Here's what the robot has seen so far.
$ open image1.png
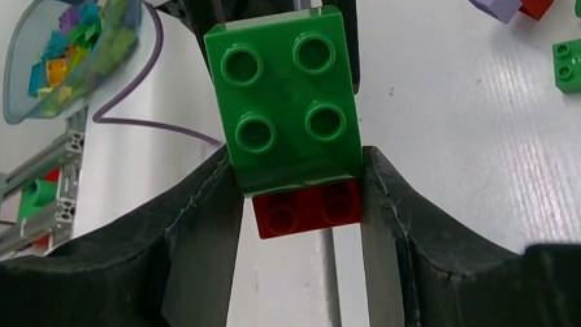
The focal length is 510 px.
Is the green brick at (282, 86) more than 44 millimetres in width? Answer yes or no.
no
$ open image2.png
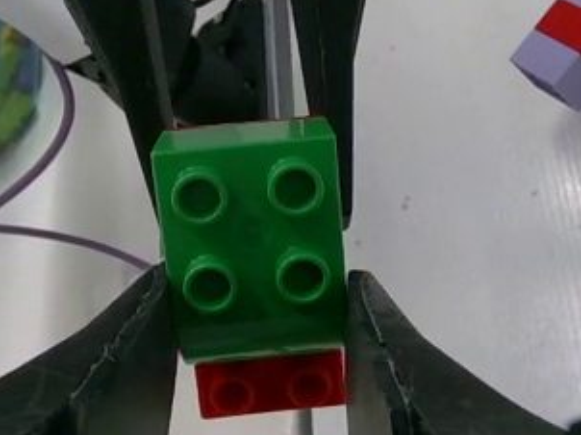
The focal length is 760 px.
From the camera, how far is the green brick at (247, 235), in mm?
136 millimetres
